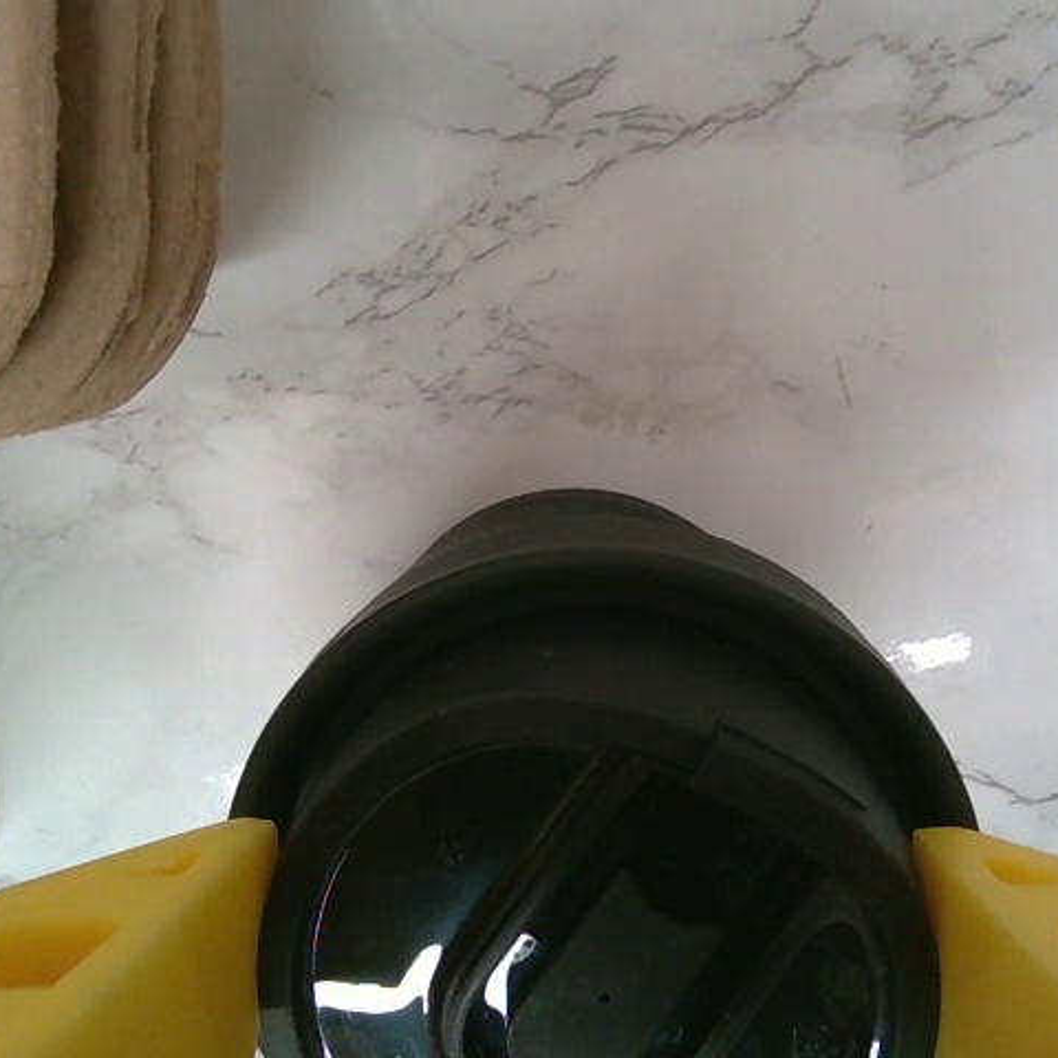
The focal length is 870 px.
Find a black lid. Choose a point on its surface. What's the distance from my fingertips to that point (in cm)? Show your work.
Where the fingertips would meet: pixel (593, 871), depth ≈ 9.3 cm
Black lid: pixel (600, 783), depth ≈ 8.1 cm
Forward = object depth − fingertip depth = 8.1 − 9.3 = -1.2 cm
Right of the fingertips ≈ 0.1 cm
Down from the fingertips ≈ -1.3 cm
Distance = √(forward² + right² + down²) = √((-1.2)² + 0.1² + (-1.3)²) = 1.8 cm
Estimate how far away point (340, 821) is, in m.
0.082
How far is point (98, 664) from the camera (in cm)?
20.3
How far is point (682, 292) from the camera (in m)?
0.170
